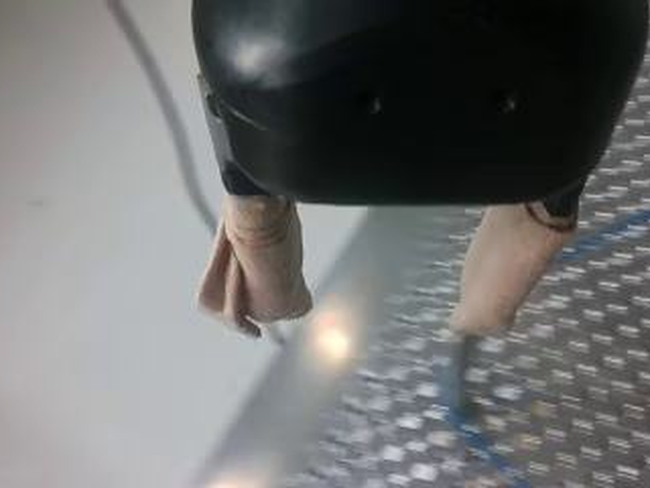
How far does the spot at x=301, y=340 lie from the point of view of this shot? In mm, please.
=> 376 millimetres
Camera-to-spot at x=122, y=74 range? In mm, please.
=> 495 millimetres
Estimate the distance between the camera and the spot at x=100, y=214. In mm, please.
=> 446 millimetres
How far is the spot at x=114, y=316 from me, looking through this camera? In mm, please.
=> 410 millimetres
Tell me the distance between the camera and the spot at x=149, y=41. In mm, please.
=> 503 millimetres
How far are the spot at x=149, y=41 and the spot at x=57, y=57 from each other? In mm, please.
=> 80 millimetres
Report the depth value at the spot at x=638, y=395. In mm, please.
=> 326 millimetres
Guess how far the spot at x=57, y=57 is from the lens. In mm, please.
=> 519 millimetres
